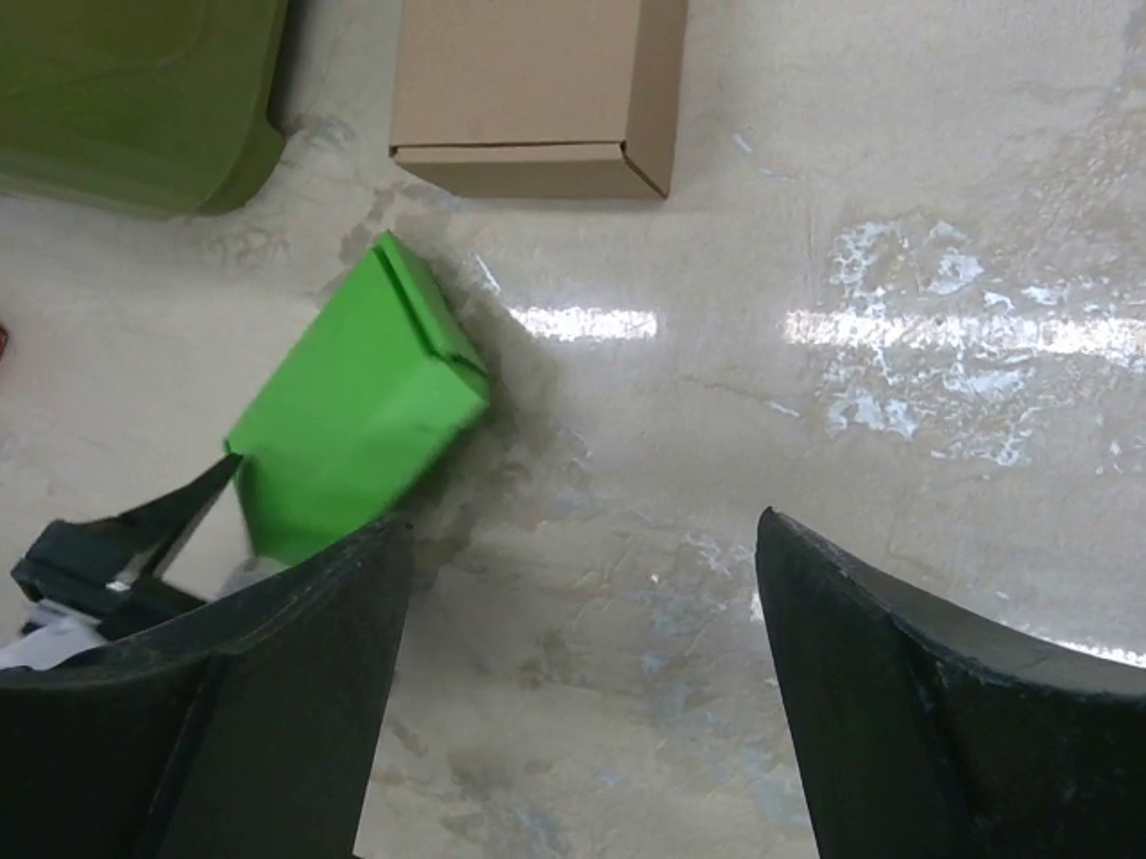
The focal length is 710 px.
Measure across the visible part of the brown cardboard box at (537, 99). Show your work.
True size ≈ 10.2 cm
Endpoints: (394, 99), (677, 99)
Size in pixels = 677 − 394 = 283 px
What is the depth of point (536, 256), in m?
0.290
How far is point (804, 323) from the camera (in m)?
0.252
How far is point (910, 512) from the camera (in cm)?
24.1
